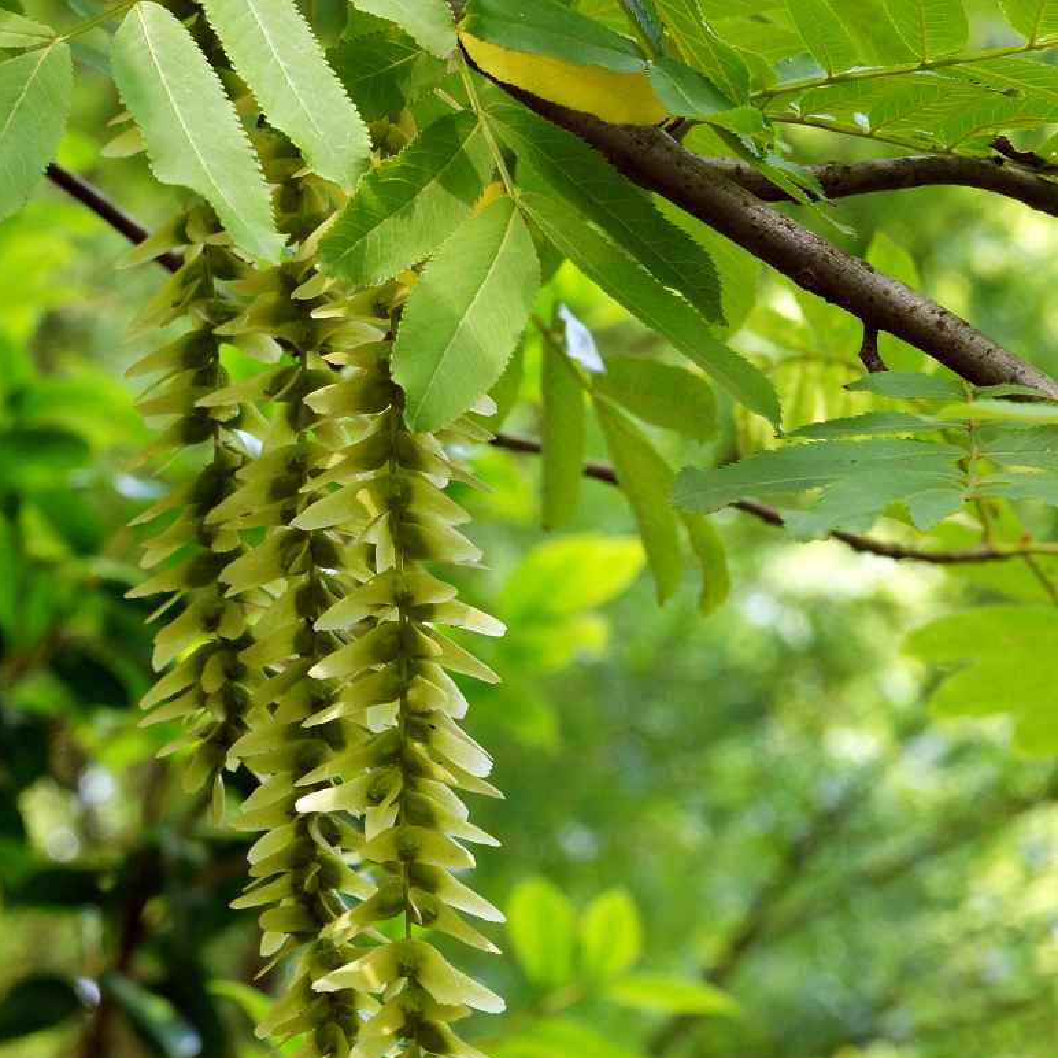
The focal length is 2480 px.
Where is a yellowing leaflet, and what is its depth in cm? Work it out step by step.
Pixel: (572, 84)
Opposite edges: (459, 37), (668, 114)
Apparent span = sqrt((668 - 459)^2 + (114 - 37)^2) = 223 px
True span ≈ 5.9 cm
Depth = focal length * true span / apparent span = 2480 * 5.9 / 223 = 65.6 cm
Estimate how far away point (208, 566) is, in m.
0.676
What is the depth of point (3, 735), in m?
1.386
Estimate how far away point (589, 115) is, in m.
0.669
